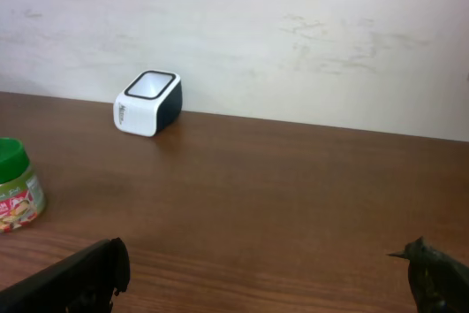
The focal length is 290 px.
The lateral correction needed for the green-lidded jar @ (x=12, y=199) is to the left.
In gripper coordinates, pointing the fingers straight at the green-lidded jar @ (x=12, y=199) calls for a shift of 25.9 cm left and 9.5 cm down.
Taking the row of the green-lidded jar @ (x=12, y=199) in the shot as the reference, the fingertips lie below it.
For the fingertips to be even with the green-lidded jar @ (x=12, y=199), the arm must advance 17.5 cm.
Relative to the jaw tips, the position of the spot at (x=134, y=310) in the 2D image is lower.
